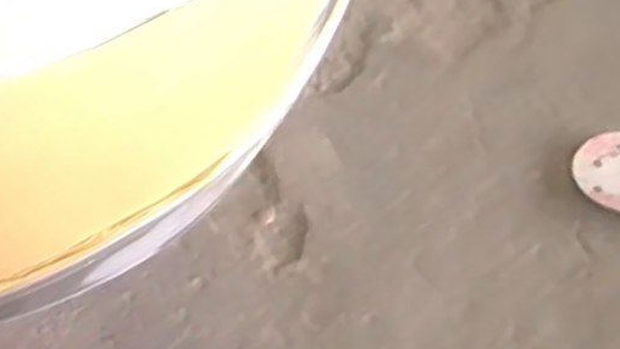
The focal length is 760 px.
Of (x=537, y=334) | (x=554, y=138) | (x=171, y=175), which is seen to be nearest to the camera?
(x=171, y=175)

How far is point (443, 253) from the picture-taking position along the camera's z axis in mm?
950

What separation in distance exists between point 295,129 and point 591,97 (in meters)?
0.39

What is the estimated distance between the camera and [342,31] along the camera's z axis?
1088 mm

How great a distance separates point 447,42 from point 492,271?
336mm

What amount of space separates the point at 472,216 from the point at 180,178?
0.65 meters

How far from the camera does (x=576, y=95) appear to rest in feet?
3.57

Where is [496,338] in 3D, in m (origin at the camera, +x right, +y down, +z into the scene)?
(0.199, 0.182, 0.908)

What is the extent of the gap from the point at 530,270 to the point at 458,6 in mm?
397

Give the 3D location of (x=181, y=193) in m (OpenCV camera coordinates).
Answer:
(-0.069, 0.010, 0.399)

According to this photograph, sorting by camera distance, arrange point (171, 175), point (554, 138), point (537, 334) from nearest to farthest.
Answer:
point (171, 175) → point (537, 334) → point (554, 138)

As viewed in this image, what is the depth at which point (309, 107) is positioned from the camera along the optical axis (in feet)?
3.34

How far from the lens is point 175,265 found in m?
0.88

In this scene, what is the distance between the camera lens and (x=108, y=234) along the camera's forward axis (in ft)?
1.25

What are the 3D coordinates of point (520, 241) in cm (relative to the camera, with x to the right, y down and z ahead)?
(24.1, 7.8, 97.1)

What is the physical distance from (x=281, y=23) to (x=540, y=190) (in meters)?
0.71

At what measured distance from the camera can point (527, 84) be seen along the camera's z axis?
1090mm

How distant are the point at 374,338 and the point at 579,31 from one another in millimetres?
544

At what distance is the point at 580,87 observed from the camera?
1095 millimetres

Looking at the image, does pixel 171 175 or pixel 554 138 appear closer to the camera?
pixel 171 175

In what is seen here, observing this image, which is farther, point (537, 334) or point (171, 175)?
point (537, 334)

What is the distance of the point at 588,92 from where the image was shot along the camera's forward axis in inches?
43.07
